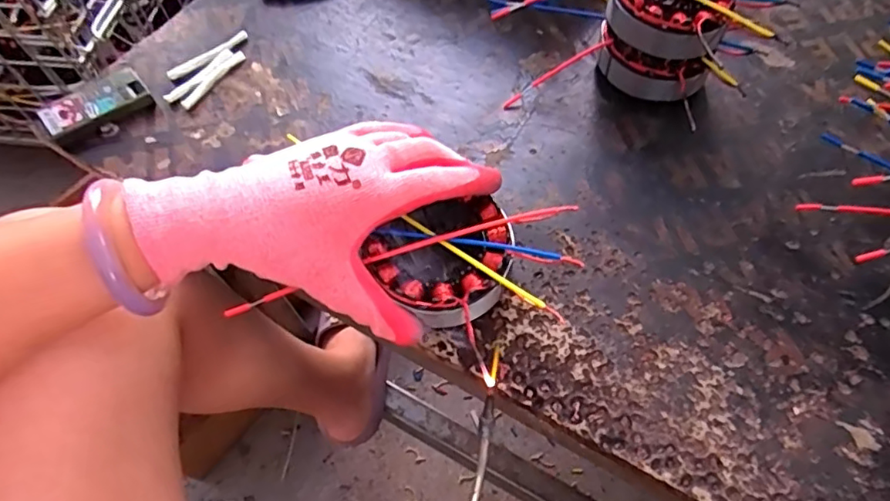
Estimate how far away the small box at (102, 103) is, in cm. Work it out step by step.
Endpoints: (44, 133), (143, 81)
Actual size ≈ 7.8 cm
Apparent size = sqrt((143 - 44)^2 + (133 - 81)^2) = 112 px
Focal length ≈ 570 px
Distance = focal length * actual size / apparent size = 570 * 7.8 / 112 = 39.7 cm
